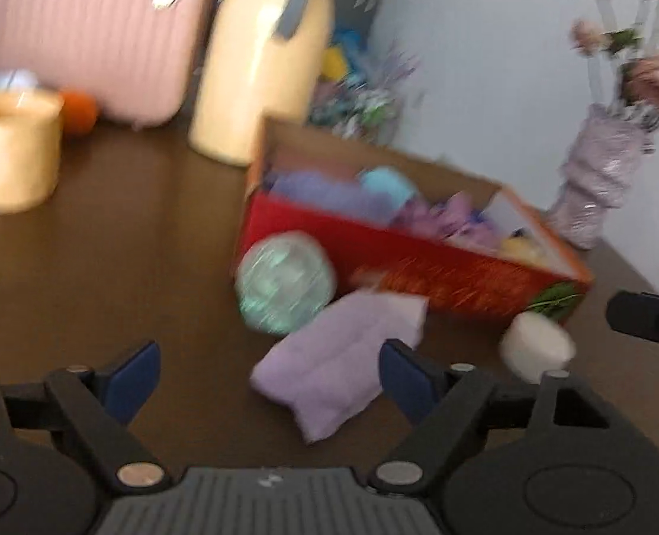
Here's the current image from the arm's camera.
I need the actual distance from the wrapped ball @ <284, 282> to the bench @ <97, 267>, not the on-screen one. A rough figure will do. Tell me briefly.
Answer:
They're about 137 millimetres apart.
camera to the wrapped ball @ <284, 282> distance pls
A rough figure will do. Tell me briefly.
Answer:
260 millimetres or so.
Which one is deeper in the image, the lilac cloth @ <340, 362> or the bench @ <97, 267>? Tell me briefly.
Answer:
The bench, I'd say.
From this vantage point, how far off is pixel <199, 302>? A rough figure will do. Tell me briefly.
Answer:
291 millimetres.
Am I right that pixel <222, 202> is closer to the camera than pixel <423, 184>, or not? True or false?
Answer:
True.
